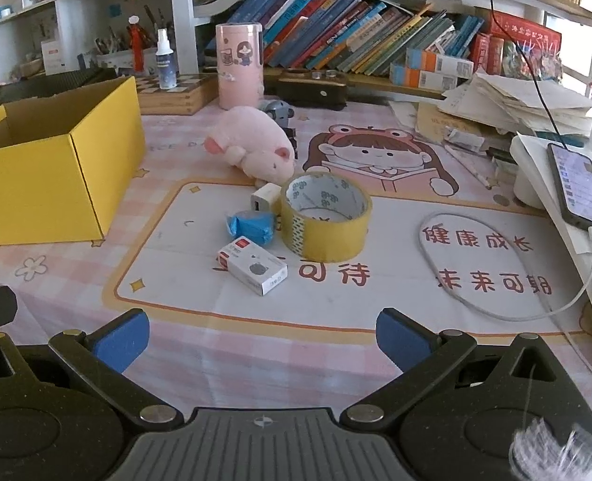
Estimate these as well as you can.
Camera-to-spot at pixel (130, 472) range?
Around 38 millimetres.
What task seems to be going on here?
A gripper seems to be about to pick up one of the small items on the desk, perhaps to put it in the yellow box.
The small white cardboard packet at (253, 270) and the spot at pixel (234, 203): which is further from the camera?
My answer is the spot at pixel (234, 203).
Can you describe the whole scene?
A desk with a printed pink and white cover holds a plush toy, a roll of tape, a small white packet, a blue item and a yellow box. Books, papers and a pink tumbler sit towards the back, and a phone and a pale cable are on the right. Black gripper fingers with blue pads reach in from the bottom of the view.
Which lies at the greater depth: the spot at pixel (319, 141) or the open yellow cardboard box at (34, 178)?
I think the spot at pixel (319, 141).
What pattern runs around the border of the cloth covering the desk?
It has a soft pink and white checked pattern.
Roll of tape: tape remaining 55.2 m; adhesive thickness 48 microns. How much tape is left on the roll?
55.2 m
